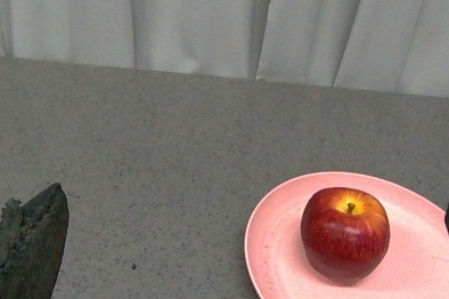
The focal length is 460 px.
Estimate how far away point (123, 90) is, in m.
0.693
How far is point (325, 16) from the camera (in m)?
0.691
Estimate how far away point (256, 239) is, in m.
0.436
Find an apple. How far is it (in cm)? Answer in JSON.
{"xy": [344, 221], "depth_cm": 38.4}
